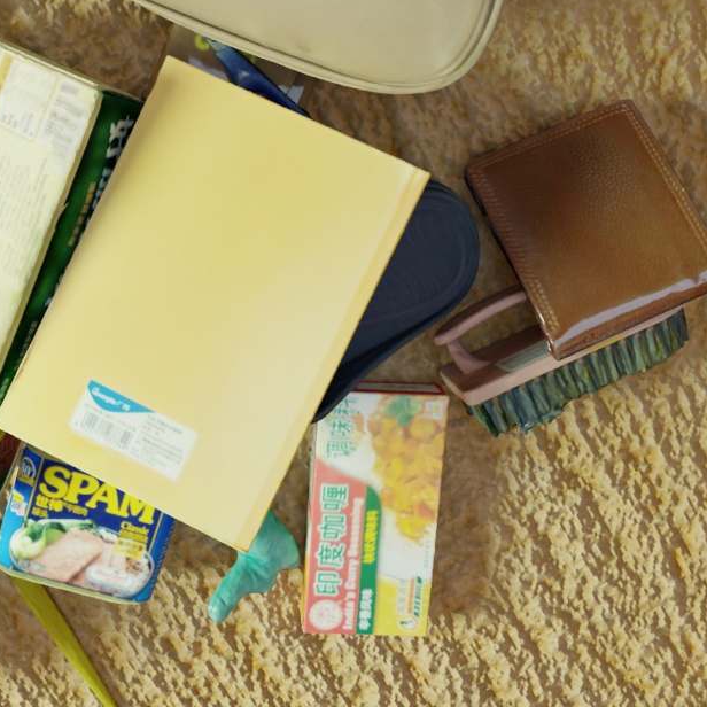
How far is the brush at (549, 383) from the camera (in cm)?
60.3
